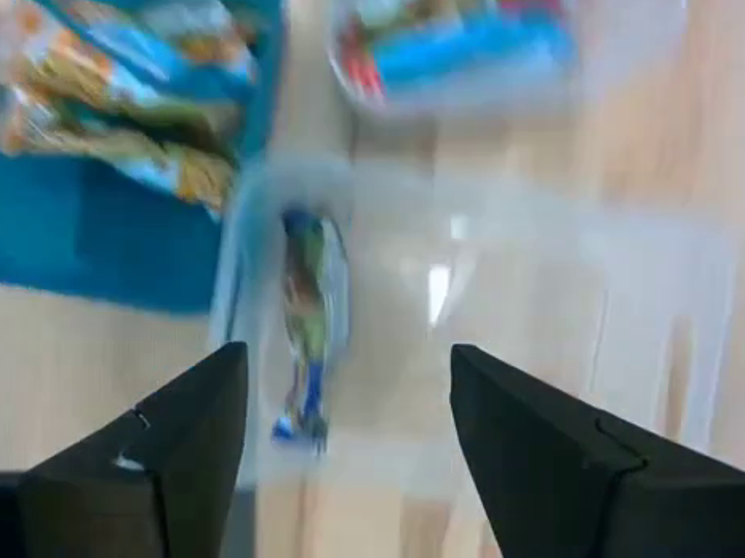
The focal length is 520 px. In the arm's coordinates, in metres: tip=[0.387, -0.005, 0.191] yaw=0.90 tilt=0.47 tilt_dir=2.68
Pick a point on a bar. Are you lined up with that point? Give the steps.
Bar: at (306, 318)
Going straight down, the gripper lands at: (357, 346)
Gap right in the image ≈ -0.025 m
Gap up in the image ≈ 0.014 m
Image right, in the arm's axes = (cos(yaw), sin(yaw)) = (cos(0.90), sin(0.90)) = (0.622, 0.783)
Image up, in the arm's axes = (-sin(yaw), cos(yaw)) = (-0.783, 0.622)
Move = gap right · image right + gap up · image up = -0.025 · (0.622, 0.783) + 0.014 · (-0.783, 0.622) = (-0.027, -0.011) m
Goal = tip + move = (0.387, -0.005) + (-0.027, -0.011) = (0.360, -0.016) m
Length of the move = √((-0.027)² + (-0.011)²) = 0.029 m
Lined up (within 0.02 m)? 0.029 ≥ 0.02, so no
